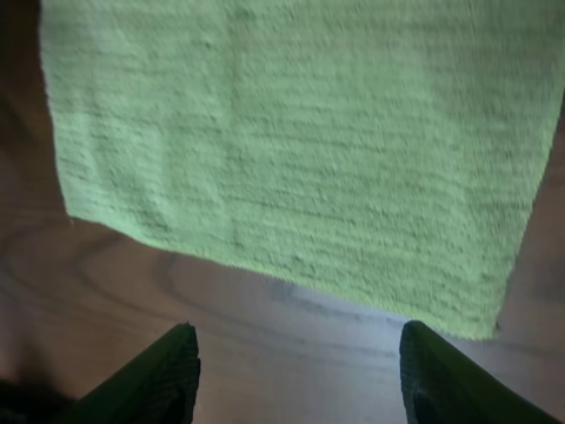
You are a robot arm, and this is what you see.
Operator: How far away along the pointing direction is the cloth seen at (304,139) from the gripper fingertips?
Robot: 0.12 metres.
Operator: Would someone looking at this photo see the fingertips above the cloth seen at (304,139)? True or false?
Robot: False.
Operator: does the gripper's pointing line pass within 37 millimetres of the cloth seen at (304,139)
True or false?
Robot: True.
